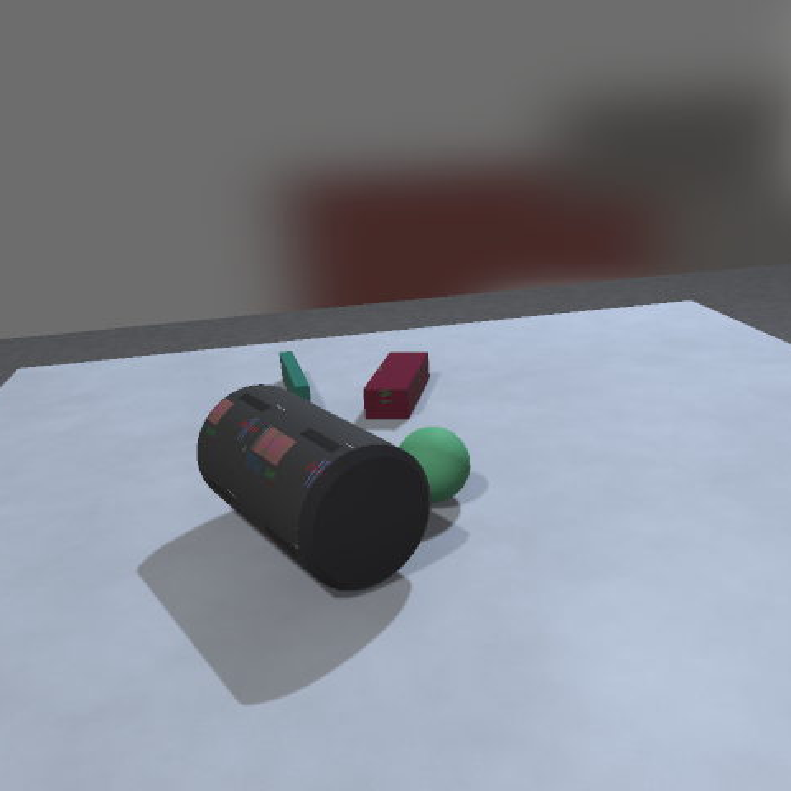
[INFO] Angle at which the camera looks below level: 19°
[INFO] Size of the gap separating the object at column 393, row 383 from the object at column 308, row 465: 102mm
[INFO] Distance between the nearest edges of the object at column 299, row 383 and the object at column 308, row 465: 111mm
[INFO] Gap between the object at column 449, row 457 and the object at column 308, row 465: 19mm
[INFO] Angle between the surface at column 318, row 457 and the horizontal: 26°
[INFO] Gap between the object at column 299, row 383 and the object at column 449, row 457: 143mm
